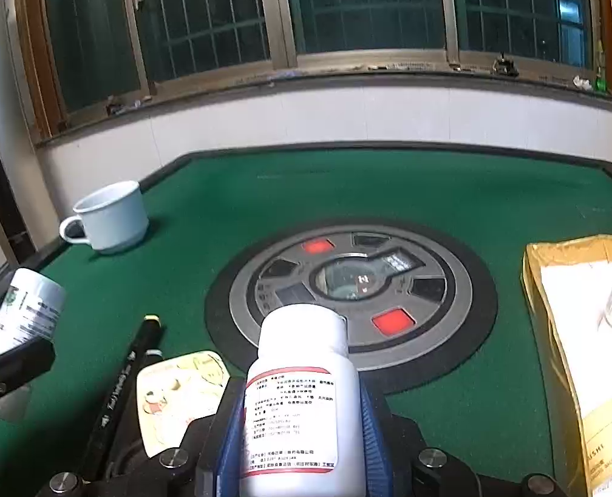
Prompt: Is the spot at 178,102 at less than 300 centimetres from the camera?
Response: yes

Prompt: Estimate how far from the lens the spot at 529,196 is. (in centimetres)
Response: 41.2 centimetres

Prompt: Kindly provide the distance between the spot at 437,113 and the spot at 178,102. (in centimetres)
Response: 98.1 centimetres

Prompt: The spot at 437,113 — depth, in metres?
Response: 1.179 metres

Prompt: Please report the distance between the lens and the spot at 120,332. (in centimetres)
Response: 26.8 centimetres

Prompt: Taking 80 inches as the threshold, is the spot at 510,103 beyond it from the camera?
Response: no

